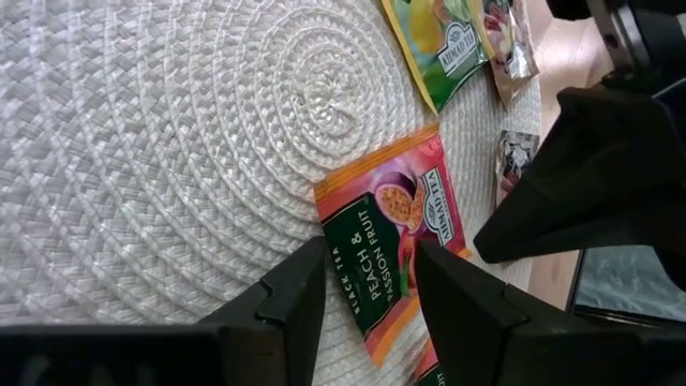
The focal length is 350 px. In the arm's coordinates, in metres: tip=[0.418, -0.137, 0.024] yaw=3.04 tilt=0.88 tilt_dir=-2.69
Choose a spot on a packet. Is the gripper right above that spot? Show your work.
Packet: at (387, 207)
Going straight down, the gripper lands at: (355, 254)
Error right in the image ≈ 0.015 m
Error up in the image ≈ 0.016 m
Image right, in the arm's axes = (cos(yaw), sin(yaw)) = (cos(3.04), sin(3.04)) = (-0.995, 0.101)
Image up, in the arm's axes = (-sin(yaw), cos(yaw)) = (-0.101, -0.995)
Move = error right × image right + error up × image up = 0.015 × (-0.995, 0.101) + 0.016 × (-0.101, -0.995) = (-0.017, -0.014) m
New position = tip + move = (0.418, -0.137) + (-0.017, -0.014) = (0.401, -0.151) m
Length of the move = √((-0.017)² + (-0.014)²) = 0.022 m
Lined up (within 0.02 m)? 0.022 ≥ 0.02, so no
